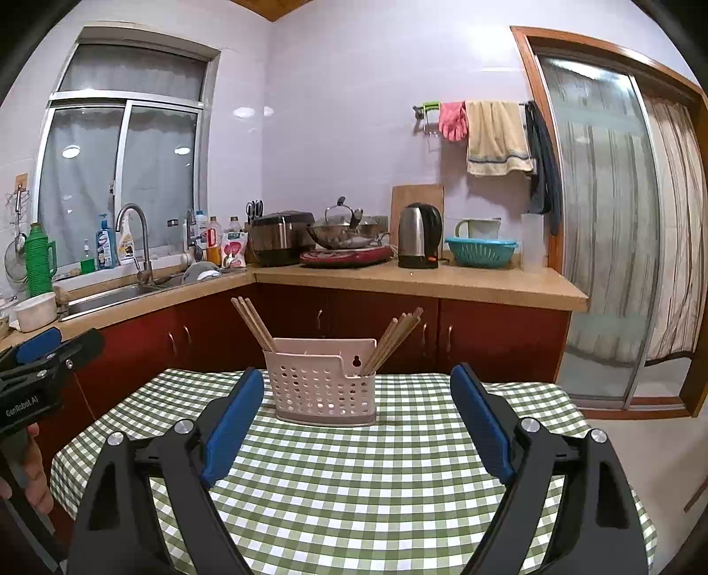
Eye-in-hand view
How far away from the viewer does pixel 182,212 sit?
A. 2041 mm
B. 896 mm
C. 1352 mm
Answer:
C
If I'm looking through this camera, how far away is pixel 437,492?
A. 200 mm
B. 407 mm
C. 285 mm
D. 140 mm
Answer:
C
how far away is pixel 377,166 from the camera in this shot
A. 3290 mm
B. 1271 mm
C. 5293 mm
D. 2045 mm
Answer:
B
